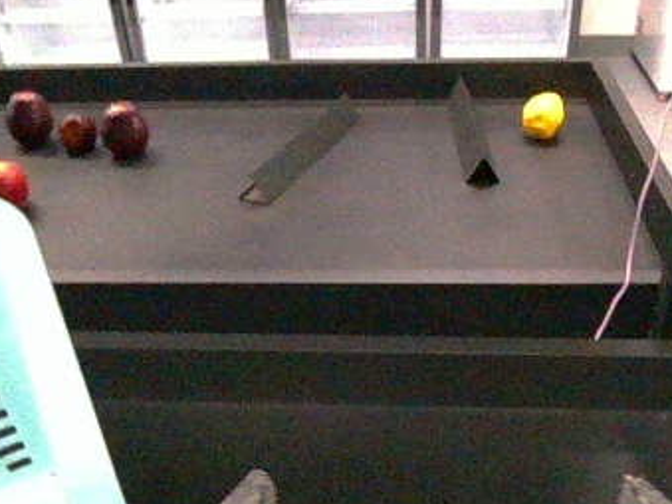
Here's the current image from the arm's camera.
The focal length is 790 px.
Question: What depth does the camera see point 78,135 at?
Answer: The depth is 1.31 m.

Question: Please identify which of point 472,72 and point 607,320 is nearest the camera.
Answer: Should be point 607,320.

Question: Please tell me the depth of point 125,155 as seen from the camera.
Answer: Its depth is about 1.28 m.

